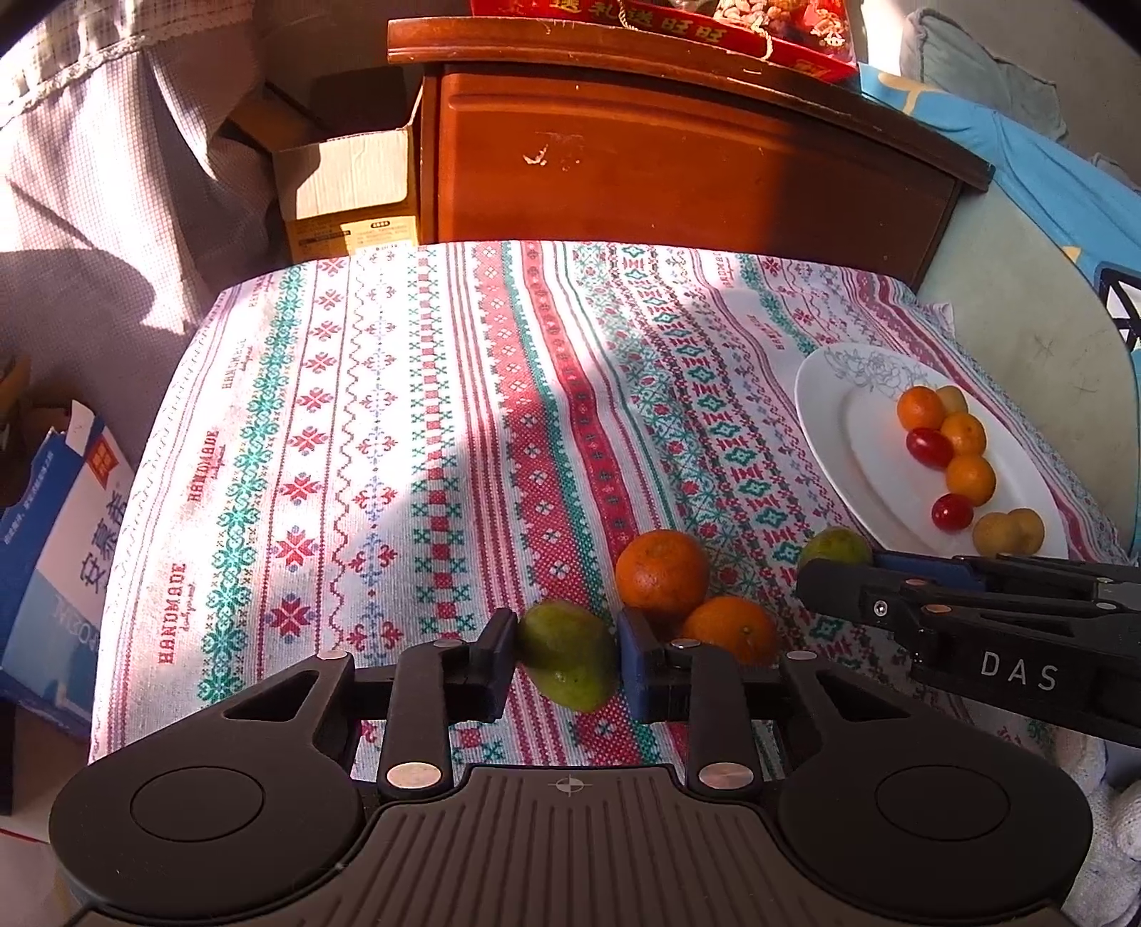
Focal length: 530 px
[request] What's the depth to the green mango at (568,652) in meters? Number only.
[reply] 0.136
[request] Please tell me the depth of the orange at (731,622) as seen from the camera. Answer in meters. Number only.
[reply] 0.155
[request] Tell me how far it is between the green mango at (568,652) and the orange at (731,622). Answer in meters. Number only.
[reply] 0.053
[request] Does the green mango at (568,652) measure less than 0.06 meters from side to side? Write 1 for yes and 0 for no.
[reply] 1
